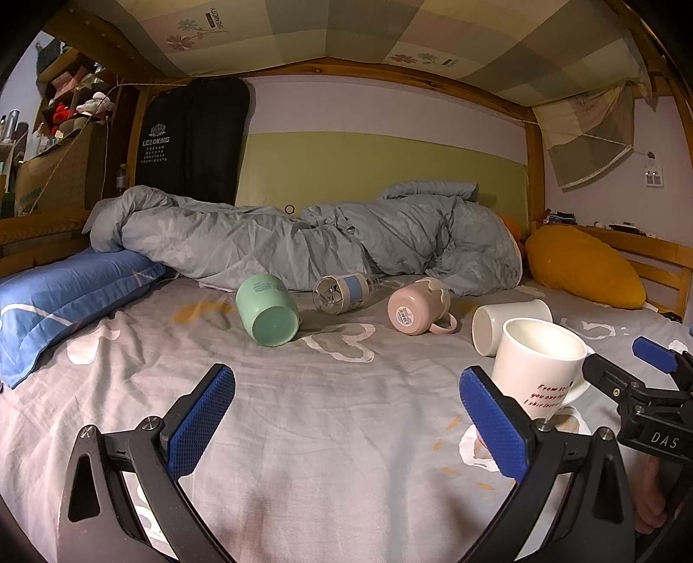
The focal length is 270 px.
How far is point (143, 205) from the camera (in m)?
0.540
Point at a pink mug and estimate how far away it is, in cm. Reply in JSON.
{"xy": [417, 307], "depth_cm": 40.4}
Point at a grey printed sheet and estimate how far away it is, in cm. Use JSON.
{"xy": [333, 454], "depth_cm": 17.7}
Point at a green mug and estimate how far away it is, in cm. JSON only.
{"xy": [268, 311], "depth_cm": 35.1}
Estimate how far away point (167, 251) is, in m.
0.560
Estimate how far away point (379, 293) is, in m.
0.636
